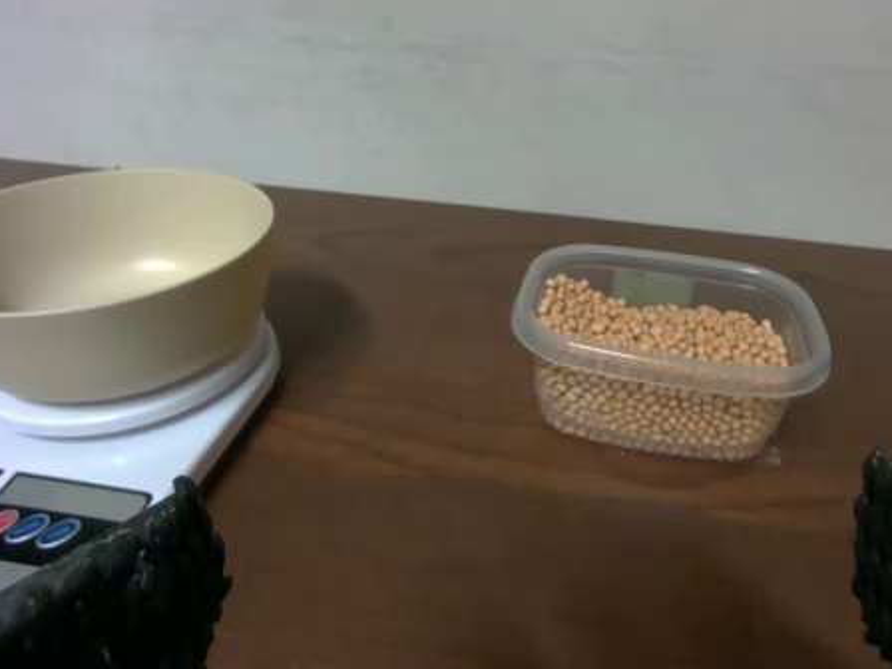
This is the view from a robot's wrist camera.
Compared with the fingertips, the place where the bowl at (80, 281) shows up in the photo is higher.
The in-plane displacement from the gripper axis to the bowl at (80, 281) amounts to 26 centimetres to the left and 7 centimetres down.
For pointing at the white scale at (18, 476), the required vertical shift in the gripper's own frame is down.
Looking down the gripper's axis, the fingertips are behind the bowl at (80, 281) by 28 centimetres.
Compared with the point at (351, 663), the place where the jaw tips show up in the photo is higher.
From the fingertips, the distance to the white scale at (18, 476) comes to 29 centimetres.
